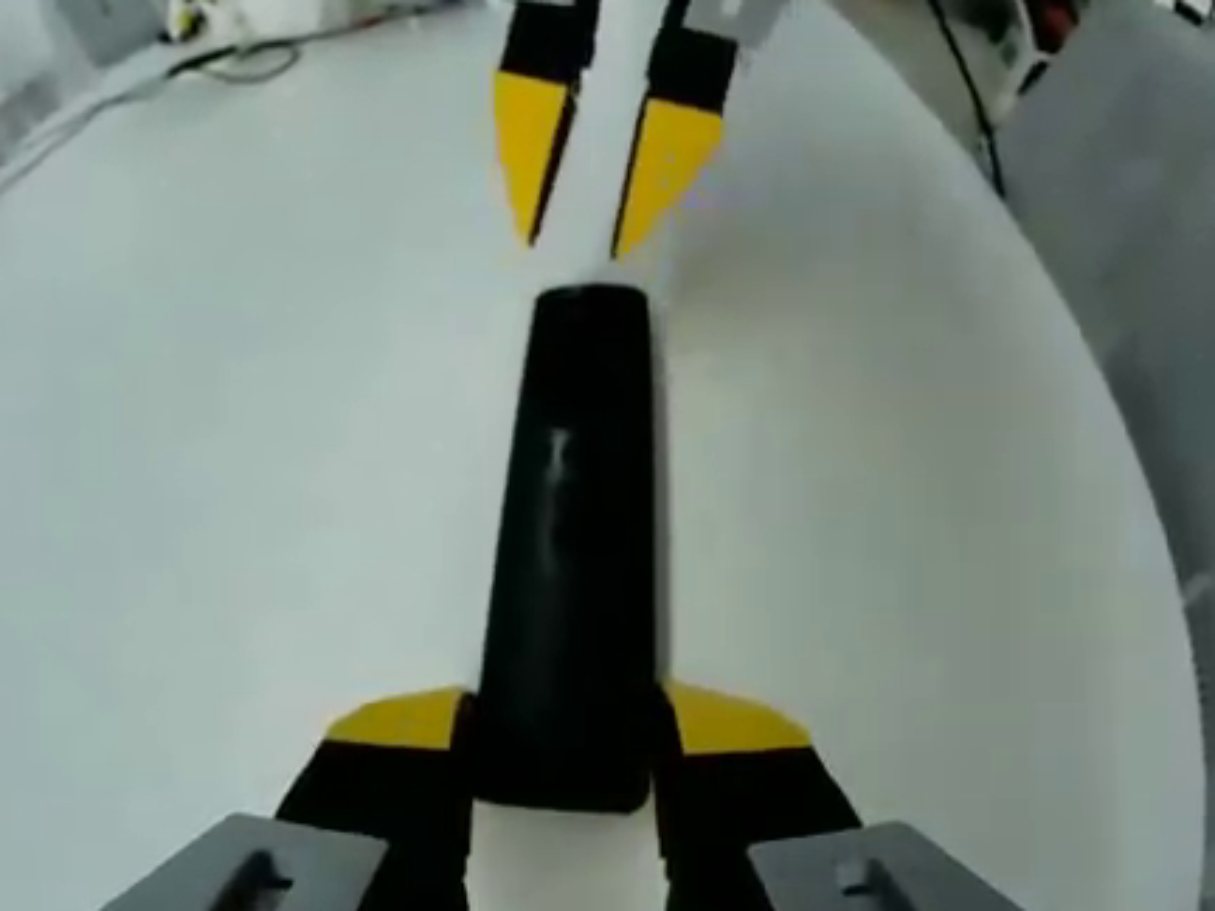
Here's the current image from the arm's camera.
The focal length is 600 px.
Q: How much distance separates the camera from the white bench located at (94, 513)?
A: ~164 mm
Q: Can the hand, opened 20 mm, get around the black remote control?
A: no
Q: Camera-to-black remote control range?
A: ~136 mm
